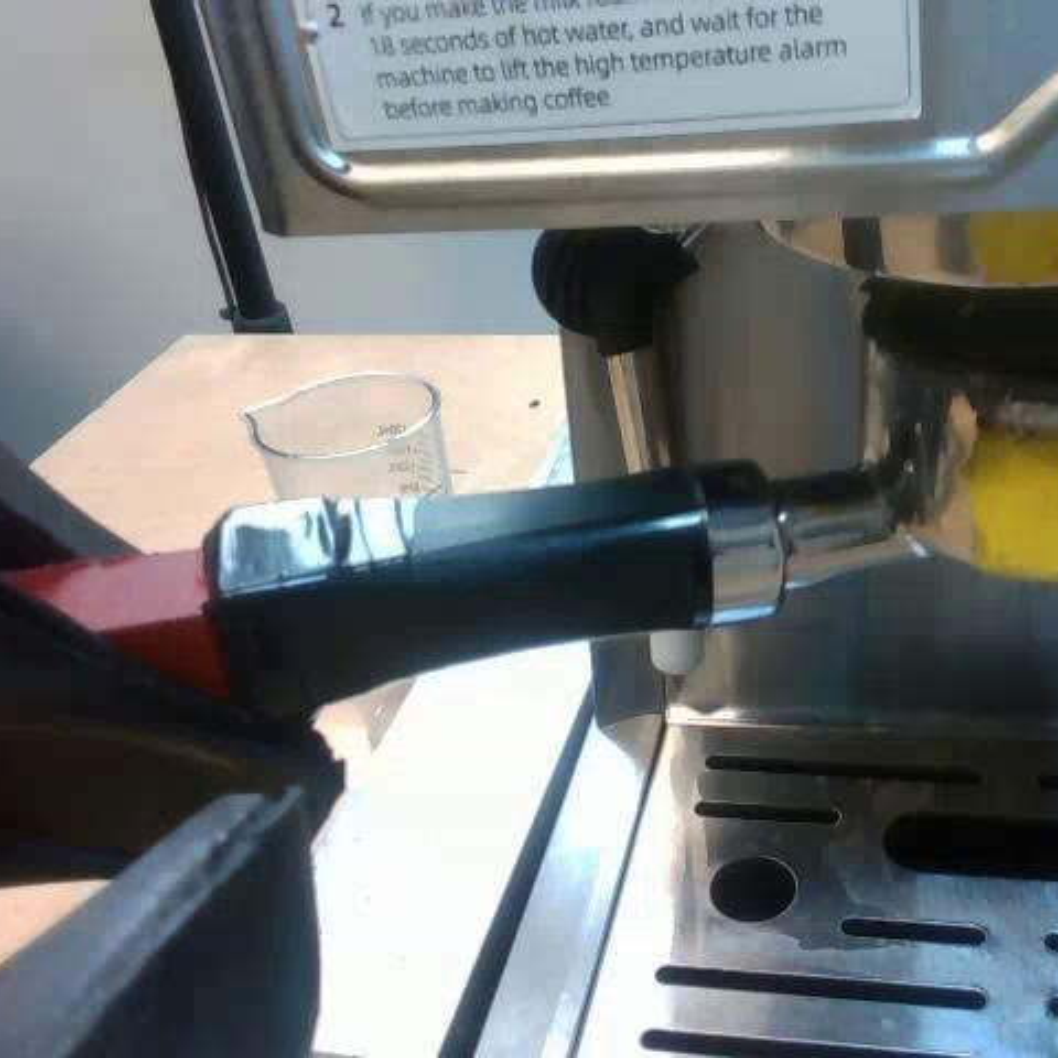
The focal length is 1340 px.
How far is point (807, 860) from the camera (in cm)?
30.2
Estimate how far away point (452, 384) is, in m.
0.659
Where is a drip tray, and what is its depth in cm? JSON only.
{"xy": [843, 893], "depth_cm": 29.3}
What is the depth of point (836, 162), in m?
0.154
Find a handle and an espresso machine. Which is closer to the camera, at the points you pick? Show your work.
Handle: pixel (342, 596), depth: about 19.1 cm
Espresso machine: pixel (904, 743), depth: about 33.1 cm
Comparison: 19.1 < 33.1
Closer to the camera: handle
